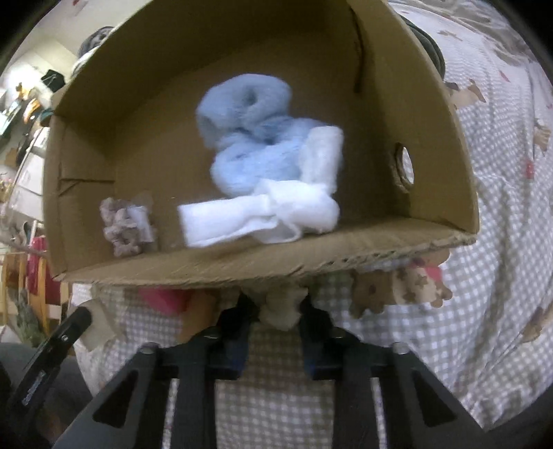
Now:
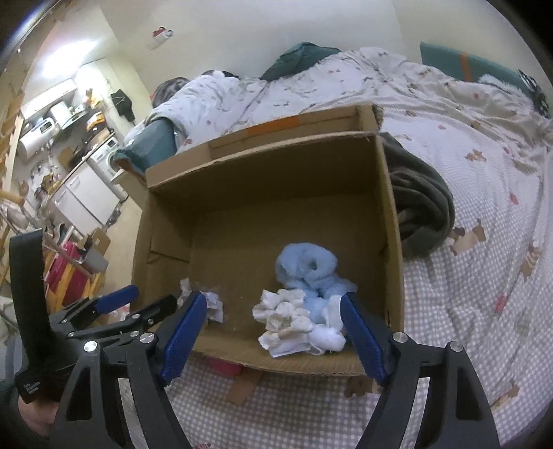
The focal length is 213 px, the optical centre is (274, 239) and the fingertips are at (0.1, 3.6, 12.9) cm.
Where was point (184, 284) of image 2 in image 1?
[103, 205]
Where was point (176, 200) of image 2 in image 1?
[85, 114]
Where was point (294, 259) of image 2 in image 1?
[223, 100]
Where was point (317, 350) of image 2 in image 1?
[290, 229]
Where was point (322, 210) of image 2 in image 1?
[263, 57]
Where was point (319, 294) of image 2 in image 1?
[271, 143]
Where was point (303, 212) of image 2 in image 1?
[238, 66]
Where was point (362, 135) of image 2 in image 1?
out of view
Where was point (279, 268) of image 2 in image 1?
[202, 123]
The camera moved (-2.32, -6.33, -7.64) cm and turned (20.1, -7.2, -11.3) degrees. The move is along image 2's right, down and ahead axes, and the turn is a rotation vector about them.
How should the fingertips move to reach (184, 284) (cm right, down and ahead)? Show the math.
Same point in image 1: (103, 205)
Lens distortion: too large to triangulate
Depth ≈ 27.1 cm
Right of the camera ≈ -12.5 cm
Down from the camera ≈ 6.2 cm
Offset = (right, down, depth) − fingertips = (-12.5, 6.2, 27.1) − (0.1, 3.6, 12.9) = (-12.6, 2.6, 14.2) cm
If I closed now, would that point be between the fingertips? no
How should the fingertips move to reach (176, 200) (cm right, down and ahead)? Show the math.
Same point in image 1: (85, 114)
Lens distortion: too large to triangulate
Depth ≈ 27.7 cm
Right of the camera ≈ -14.1 cm
Down from the camera ≈ -5.6 cm
Offset = (right, down, depth) − fingertips = (-14.1, -5.6, 27.7) − (0.1, 3.6, 12.9) = (-14.2, -9.2, 14.8) cm
If I closed now, would that point be between the fingertips? no
